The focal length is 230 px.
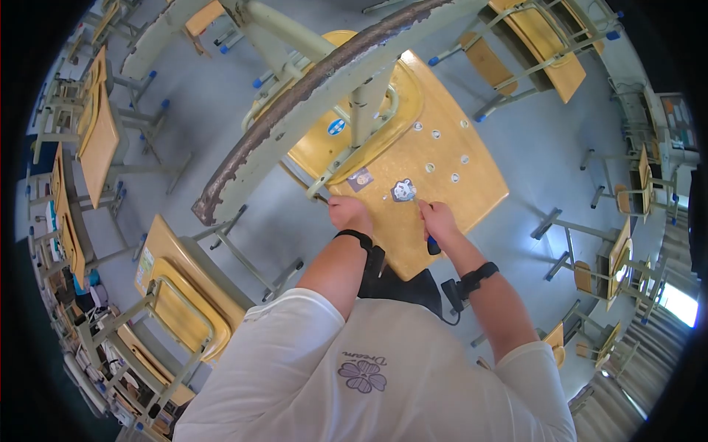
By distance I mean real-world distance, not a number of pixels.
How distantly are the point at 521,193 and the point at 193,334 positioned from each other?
216.5 cm

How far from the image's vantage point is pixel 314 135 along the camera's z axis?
49.3 cm

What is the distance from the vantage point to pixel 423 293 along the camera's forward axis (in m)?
0.625

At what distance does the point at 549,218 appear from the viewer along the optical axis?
1.556m

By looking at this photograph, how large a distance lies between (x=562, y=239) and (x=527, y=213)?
0.637 metres

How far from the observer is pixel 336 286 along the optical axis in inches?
11.91

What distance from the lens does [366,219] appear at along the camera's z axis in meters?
0.506

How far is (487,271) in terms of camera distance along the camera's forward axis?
1.163ft

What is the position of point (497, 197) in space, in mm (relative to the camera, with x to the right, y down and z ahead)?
(380, -71, 557)

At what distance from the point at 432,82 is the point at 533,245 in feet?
5.960

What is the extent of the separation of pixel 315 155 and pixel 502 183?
0.514 metres

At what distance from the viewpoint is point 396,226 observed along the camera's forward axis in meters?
0.556

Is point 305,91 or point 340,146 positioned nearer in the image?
point 305,91

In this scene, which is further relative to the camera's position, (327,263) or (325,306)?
(327,263)

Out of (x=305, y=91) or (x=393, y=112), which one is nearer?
(x=305, y=91)

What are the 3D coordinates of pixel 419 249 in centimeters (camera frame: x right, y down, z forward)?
(14.9, 7.0, 58.1)

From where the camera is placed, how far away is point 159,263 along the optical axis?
1.635 feet

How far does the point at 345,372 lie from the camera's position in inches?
7.26

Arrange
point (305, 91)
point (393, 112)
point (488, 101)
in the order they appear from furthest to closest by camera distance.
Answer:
point (488, 101) → point (393, 112) → point (305, 91)

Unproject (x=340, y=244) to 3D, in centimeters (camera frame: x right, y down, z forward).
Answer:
(-3.5, 3.5, 36.6)

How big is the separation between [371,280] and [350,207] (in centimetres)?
16.5

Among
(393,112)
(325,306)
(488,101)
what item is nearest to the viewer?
(325,306)

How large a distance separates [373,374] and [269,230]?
1.137 meters
